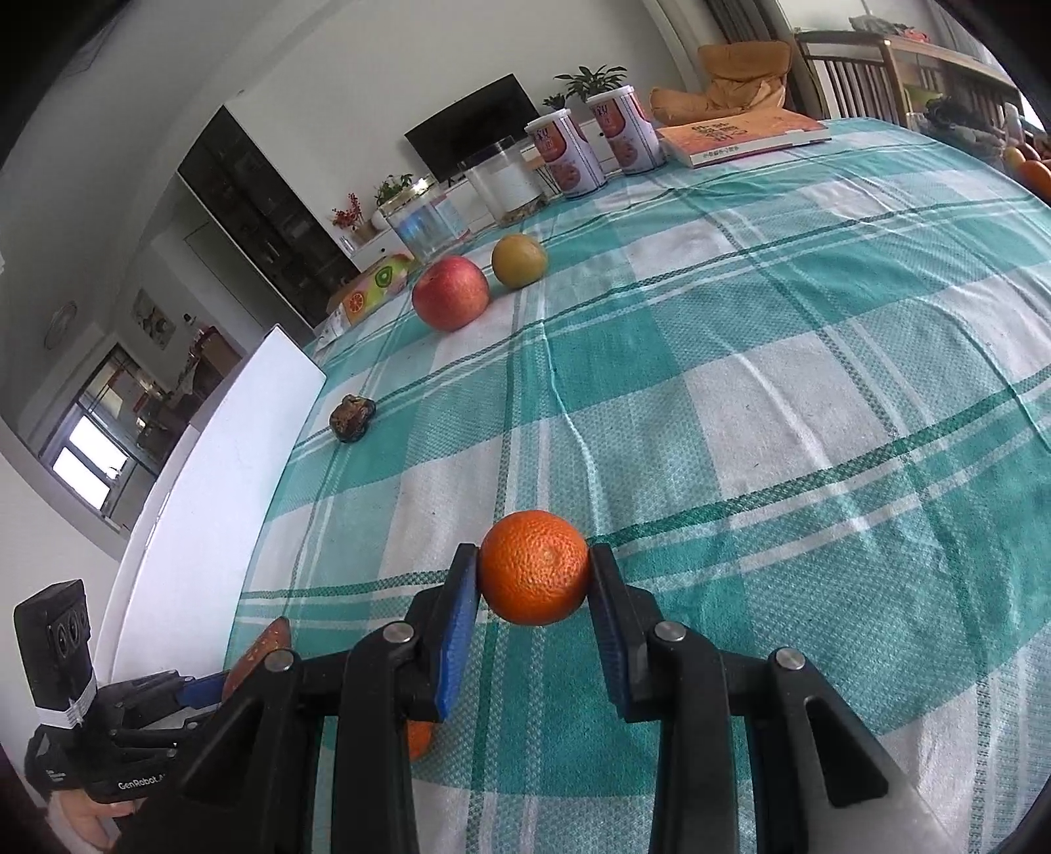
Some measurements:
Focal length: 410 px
(1) Which is physically smaller: the apple, or the yellow-green fruit seen at column 519, row 259?
1: the apple 2: the yellow-green fruit
Solution: 2
(2) Image question: is the apple up or down from the small orange seen at column 534, row 556?
1: up 2: down
Solution: 1
(3) Based on the image, is the small orange seen at column 534, row 556 less than 7 cm across?
1: No 2: Yes
Solution: 2
